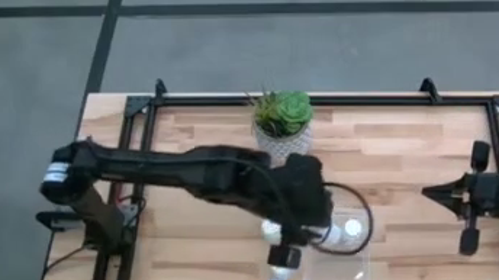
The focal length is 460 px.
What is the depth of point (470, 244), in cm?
72.0
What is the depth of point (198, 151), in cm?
62.7
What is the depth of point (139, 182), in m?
0.640
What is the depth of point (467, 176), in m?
0.763
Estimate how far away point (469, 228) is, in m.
0.728
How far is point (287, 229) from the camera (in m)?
0.739
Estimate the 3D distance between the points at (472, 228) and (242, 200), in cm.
36.5
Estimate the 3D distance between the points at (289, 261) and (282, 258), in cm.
1.4
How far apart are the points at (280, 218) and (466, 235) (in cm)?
29.2
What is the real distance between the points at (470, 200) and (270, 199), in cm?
34.6
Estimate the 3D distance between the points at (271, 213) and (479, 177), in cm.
32.0
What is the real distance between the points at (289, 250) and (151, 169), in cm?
23.9
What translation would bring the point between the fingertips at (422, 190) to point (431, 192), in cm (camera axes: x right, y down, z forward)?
1.2, 0.2, -1.3
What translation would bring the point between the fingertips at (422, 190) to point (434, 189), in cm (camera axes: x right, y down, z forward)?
1.6, -0.3, -1.3
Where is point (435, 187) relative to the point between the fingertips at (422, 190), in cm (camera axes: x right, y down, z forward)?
1.9, -0.6, -1.4
